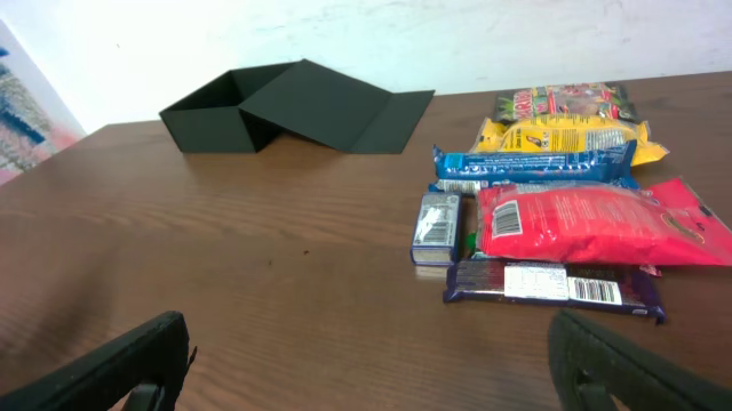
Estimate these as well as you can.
Looking through the camera, point (676, 147) is about 36.2 cm away.
The estimated distance from point (443, 338) to point (36, 129) is 124.4 cm.
As the crow flies, point (329, 90) to point (284, 262) is 34.2 cm.
Comparing how far point (284, 262) and point (36, 129) are from the camera, the nearer is point (284, 262).
The distance separating point (676, 147) and point (619, 19) is roughly 20.9 cm.
